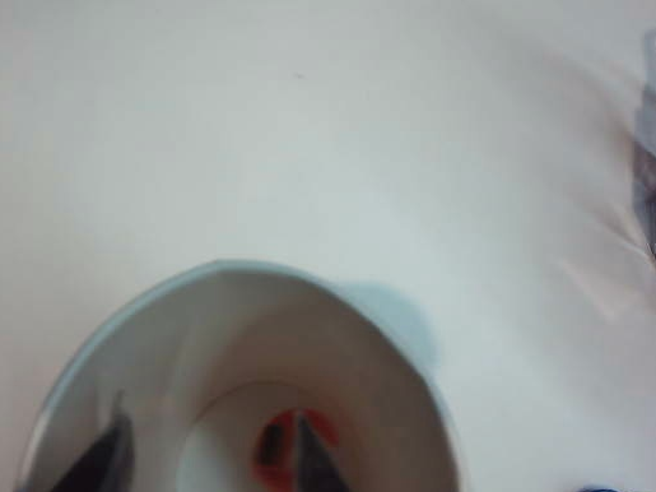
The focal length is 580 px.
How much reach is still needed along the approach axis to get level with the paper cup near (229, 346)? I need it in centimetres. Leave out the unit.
3.9
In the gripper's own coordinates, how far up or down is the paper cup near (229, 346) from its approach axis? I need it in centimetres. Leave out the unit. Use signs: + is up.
-2.2
